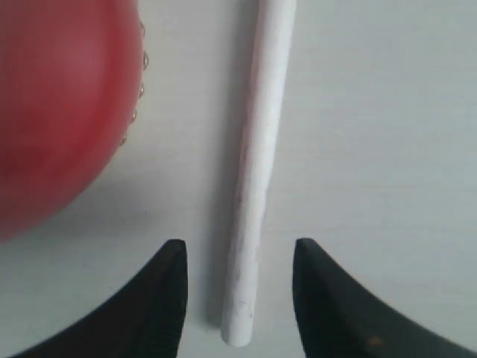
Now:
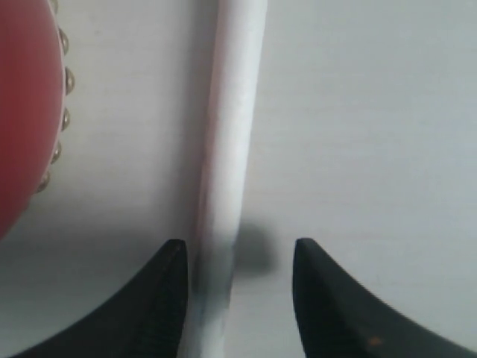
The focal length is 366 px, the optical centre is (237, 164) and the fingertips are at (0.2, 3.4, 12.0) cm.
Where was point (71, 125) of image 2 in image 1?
[144, 95]
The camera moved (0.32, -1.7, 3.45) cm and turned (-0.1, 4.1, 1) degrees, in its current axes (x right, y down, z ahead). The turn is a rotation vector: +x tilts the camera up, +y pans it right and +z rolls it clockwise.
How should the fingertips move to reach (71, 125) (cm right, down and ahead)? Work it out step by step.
Match in image 1: (144, 95)
Lens distortion: small
With the camera's turn undone = (144, 95) rotated by (0.1, -4.1, -1) degrees = (114, 95)
Parallax in x = 114 − 71 = 43 px
Pixels from centre = 114 − 237 = -123 px
Depth = (focal length × move right − pixels from centre × move ahead) / parallax = (366 × 0.32 − (-123) × 3.45) / 43 = (117.12 − (-424.35)) / 43 = 541.47 / 43 = 12.6 cm
Right of the camera = (x − centre x) × depth / focal length = (71 − 237) × 12.6 / 366 = -5.7 cm
Down from the camera = (y − centre y) × depth / focal length = (125 − 164) × 12.6 / 366 = -1.3 cm
From the fingertips = (right, down, depth) − fingertips = (-5.7, -1.3, 12.6) − (0.2, 3.4, 12.0) = (-5.9, -4.7, 0.6) cm
Would closing now pinch that exact spot? no
